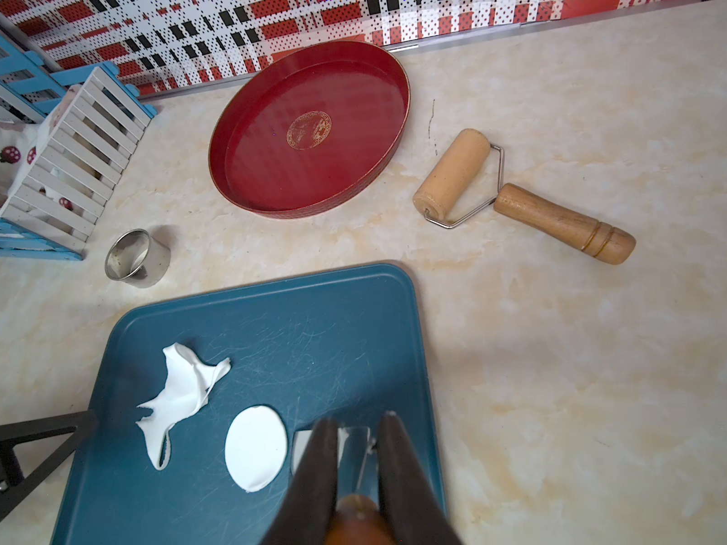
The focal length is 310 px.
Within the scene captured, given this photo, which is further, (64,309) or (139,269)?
(64,309)

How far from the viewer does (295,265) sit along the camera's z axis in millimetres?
365

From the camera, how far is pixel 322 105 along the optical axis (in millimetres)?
461

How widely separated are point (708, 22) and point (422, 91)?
32.8 cm

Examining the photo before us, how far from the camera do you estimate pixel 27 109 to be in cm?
57.7

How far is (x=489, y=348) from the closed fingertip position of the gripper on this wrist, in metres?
0.218

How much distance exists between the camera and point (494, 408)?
0.262 meters

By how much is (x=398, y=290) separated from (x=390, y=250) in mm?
49

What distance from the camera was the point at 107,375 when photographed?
35.8cm

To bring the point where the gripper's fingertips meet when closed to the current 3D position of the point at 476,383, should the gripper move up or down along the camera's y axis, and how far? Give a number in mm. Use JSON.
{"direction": "down", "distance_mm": 41}

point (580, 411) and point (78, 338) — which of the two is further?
point (78, 338)

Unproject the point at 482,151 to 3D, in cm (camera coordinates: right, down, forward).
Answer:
(12.8, -12.3, 33.2)

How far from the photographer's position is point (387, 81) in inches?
17.22

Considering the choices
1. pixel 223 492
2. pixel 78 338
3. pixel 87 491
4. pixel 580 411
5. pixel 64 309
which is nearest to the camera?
pixel 580 411

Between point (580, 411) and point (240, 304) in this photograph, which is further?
point (240, 304)

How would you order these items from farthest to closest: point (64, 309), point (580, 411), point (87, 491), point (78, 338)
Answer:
1. point (64, 309)
2. point (78, 338)
3. point (87, 491)
4. point (580, 411)

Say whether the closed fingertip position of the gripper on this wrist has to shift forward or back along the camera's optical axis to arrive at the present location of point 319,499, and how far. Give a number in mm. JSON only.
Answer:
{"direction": "back", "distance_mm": 38}

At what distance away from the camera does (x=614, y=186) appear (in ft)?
1.023

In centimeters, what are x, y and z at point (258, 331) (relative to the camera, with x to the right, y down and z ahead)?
(-11.7, 6.1, 33.6)

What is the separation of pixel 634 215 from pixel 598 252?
0.065 metres

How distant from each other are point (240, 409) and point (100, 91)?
54.5 cm

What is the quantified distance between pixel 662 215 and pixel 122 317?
60.2 centimetres

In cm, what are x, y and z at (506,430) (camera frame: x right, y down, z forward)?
(11.6, 12.0, 25.5)

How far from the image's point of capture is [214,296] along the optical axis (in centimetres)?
36.3

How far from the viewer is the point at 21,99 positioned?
563 mm

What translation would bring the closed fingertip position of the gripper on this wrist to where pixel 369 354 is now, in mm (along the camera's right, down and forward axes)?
(8, 24, 201)

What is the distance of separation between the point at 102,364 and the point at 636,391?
0.539 meters
